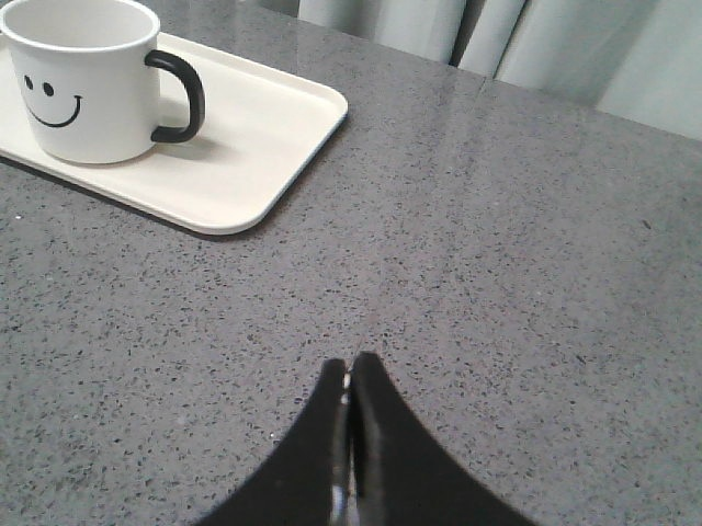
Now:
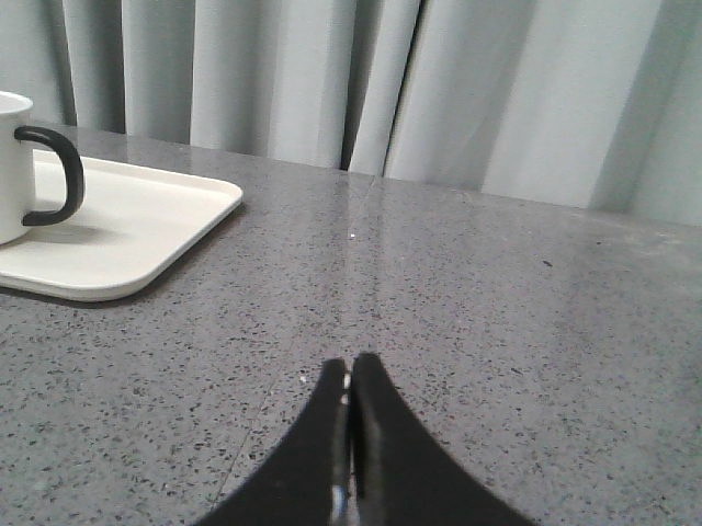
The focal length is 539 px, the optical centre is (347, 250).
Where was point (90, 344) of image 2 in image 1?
[213, 282]
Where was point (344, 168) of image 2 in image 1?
[455, 63]
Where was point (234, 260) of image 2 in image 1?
[334, 192]
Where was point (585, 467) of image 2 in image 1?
[617, 471]
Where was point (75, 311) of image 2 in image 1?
[199, 243]
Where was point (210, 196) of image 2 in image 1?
[317, 106]
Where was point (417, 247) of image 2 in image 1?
[514, 189]
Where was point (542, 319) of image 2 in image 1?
[622, 299]
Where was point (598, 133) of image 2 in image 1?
out of view
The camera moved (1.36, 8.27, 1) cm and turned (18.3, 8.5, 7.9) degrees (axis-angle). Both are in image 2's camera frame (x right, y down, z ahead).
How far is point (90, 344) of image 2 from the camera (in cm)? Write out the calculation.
Same point in image 1: (213, 282)
Lens distortion: small
With the camera's turn undone = (213, 282) rotated by (-18.3, -8.5, -7.9) degrees = (128, 498)
Parallax in y = 498 - 344 = 154 px
Pixels from centre = 498 - 250 = 248 px
Depth = (focal length × move down - pixels from centre × move ahead) / parallax = (539 × 8.27 - 248 × 1) / 154 = (4457.53 - 248) / 154 = 4209.53 / 154 = 27.3 cm
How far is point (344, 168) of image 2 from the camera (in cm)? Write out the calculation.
Same point in image 1: (455, 63)
Lens distortion: small
With the camera's turn undone = (455, 63) rotated by (-18.3, -8.5, -7.9) degrees = (356, 237)
Parallax in y = 237 - 168 = 69 px
Pixels from centre = 237 - 250 = -13 px
Depth = (focal length × move down - pixels from centre × move ahead) / parallax = (539 × 8.27 - (-13) × 1) / 69 = (4457.53 - (-13)) / 69 = 4470.53 / 69 = 64.8 cm
